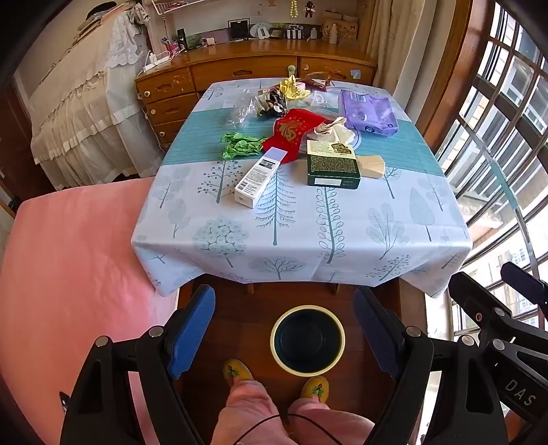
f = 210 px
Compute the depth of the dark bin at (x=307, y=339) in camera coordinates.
Roughly 83.8 cm

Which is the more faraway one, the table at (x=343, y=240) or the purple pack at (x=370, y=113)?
The purple pack

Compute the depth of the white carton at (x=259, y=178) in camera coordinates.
Roughly 32.7 cm

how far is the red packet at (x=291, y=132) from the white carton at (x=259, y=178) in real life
Roughly 13.0 cm

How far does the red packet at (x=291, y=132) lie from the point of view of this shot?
Roughly 37.3 cm

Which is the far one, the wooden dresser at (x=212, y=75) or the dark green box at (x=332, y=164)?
The wooden dresser

